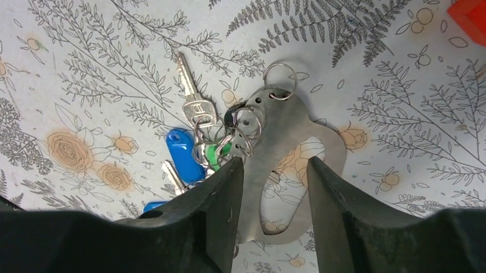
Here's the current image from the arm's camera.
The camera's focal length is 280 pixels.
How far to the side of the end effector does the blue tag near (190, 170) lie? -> 7 centimetres to the left
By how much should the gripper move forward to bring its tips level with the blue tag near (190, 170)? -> 3 centimetres
